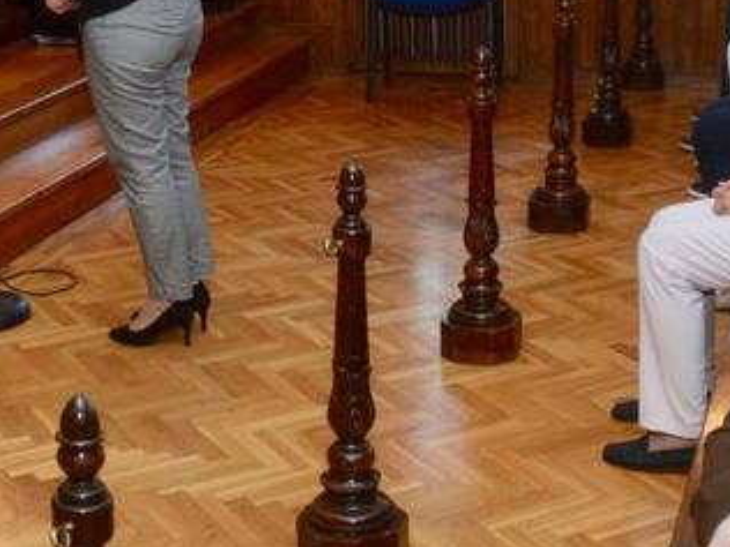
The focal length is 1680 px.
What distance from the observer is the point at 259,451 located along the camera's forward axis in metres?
3.96

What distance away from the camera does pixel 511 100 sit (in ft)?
26.2

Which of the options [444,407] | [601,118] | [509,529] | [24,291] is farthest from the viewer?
[601,118]

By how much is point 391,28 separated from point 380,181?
233cm

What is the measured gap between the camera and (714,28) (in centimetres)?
815

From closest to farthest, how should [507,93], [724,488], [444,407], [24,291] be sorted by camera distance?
1. [724,488]
2. [444,407]
3. [24,291]
4. [507,93]

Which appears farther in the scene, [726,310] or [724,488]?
[726,310]

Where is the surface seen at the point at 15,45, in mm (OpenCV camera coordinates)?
(-1523, -996, 7393)

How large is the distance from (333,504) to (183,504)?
19.9 inches

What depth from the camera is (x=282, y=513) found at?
3.63 m

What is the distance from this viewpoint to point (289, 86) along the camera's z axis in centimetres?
831

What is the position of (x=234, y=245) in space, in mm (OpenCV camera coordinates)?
(-431, -92, 5593)

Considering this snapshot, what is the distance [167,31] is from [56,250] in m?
1.48

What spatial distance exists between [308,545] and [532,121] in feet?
14.6

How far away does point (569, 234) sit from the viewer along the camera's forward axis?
221 inches

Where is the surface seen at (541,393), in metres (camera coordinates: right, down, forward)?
(0.45, 0.31, 4.27)

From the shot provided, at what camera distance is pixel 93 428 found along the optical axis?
7.22ft

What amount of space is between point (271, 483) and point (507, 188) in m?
2.73

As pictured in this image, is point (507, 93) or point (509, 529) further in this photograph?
point (507, 93)

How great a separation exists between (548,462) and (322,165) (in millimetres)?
3078

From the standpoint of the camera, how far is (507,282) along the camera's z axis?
513 cm

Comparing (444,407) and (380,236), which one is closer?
(444,407)

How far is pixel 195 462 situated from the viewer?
3901 mm
